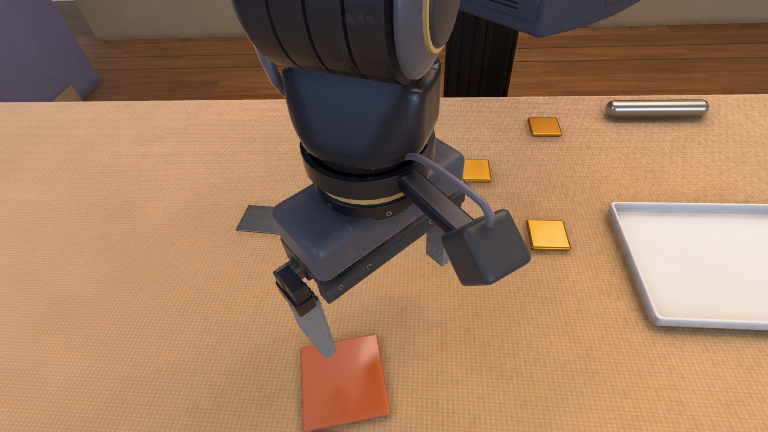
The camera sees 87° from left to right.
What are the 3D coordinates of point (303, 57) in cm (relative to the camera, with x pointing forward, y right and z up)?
(15.3, -3.0, 5.9)

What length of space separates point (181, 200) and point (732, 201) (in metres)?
0.637

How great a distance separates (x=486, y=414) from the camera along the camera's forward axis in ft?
1.048

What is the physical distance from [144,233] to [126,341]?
138mm

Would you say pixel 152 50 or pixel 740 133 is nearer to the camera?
pixel 740 133

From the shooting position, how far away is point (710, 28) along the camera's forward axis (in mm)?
2202

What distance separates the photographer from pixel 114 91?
2.147m

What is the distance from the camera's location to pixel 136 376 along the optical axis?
35.7 centimetres

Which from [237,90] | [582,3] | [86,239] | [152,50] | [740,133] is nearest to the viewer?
[86,239]

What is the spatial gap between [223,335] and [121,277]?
0.479 ft

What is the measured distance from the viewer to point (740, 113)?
0.551 metres

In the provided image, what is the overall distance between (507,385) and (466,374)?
0.110 feet

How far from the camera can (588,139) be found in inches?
21.03

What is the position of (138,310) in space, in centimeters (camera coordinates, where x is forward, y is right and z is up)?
(40.2, -24.3, -9.3)

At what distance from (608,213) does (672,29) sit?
2440 millimetres

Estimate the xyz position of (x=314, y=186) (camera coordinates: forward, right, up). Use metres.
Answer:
(0.230, -0.039, 0.017)

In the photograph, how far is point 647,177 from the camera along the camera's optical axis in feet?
1.578

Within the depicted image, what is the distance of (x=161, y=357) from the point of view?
0.368m

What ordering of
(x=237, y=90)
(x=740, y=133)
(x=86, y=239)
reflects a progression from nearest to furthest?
1. (x=86, y=239)
2. (x=740, y=133)
3. (x=237, y=90)

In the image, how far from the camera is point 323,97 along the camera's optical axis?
178 millimetres

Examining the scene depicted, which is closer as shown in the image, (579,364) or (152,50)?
(579,364)

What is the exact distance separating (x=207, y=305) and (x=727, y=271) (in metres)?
0.502

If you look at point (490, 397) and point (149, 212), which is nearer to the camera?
point (490, 397)
